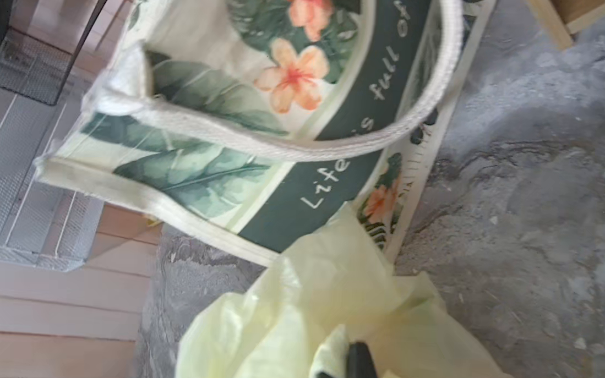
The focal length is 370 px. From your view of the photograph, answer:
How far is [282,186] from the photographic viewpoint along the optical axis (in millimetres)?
239

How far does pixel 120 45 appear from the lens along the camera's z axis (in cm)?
16.5

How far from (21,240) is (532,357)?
75.6 centimetres

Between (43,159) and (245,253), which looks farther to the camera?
(245,253)

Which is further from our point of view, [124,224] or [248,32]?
[124,224]

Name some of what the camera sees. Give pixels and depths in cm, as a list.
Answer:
- cream leaf-print canvas tote [284,60]: 20.2 cm

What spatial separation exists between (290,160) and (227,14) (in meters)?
0.079

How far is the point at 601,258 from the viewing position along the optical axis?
0.674ft

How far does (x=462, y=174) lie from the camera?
293mm

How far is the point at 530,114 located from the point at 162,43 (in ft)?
0.826

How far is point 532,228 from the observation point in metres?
0.240

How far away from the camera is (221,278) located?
0.569 metres

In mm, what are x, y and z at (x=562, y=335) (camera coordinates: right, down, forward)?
(156, 82, 213)

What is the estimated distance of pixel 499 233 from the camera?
25.8 cm

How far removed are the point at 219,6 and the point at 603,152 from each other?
0.792 ft

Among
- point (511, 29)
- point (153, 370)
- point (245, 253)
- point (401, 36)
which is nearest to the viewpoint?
point (401, 36)

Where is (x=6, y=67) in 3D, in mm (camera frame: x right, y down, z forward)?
(-498, -198, 670)

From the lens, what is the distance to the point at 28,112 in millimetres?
692
